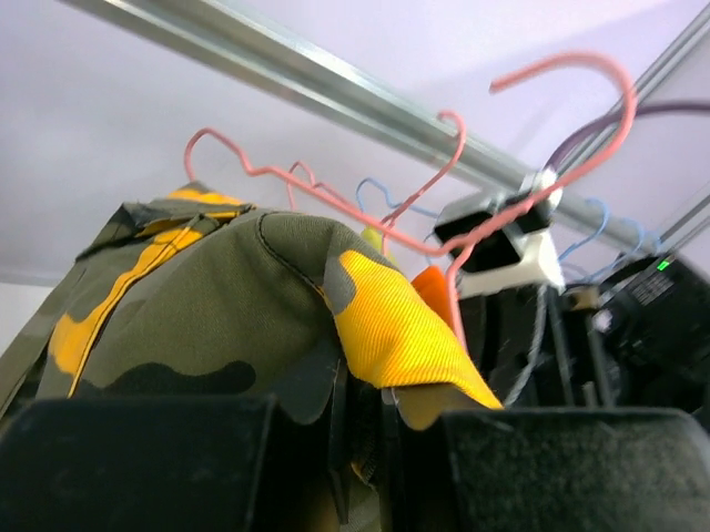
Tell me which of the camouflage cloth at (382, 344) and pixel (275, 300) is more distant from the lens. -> pixel (275, 300)
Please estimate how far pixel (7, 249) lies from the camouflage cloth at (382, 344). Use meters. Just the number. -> 0.679
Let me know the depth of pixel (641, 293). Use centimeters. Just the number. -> 25.7
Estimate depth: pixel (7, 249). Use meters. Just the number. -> 0.573
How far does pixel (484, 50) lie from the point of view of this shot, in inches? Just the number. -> 25.9
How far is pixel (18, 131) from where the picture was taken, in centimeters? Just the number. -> 48.2
